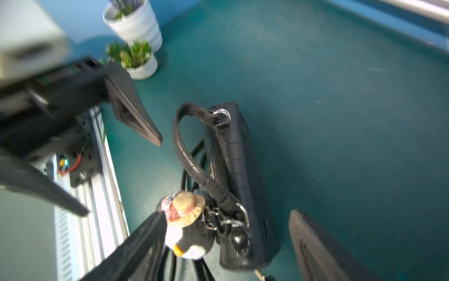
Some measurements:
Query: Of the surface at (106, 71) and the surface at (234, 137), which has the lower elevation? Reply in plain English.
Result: It's the surface at (234, 137).
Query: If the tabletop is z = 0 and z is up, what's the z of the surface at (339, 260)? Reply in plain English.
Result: Its height is 0.226 m.
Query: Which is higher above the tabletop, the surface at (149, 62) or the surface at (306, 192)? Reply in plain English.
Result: It's the surface at (149, 62).
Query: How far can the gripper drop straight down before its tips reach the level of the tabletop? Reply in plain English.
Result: I'd estimate 0.200 m.
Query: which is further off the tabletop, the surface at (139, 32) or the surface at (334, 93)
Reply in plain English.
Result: It's the surface at (139, 32).
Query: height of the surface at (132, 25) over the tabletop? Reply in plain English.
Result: Its height is 0.093 m.
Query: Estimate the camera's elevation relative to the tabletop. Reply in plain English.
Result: The camera is at 0.306 m.
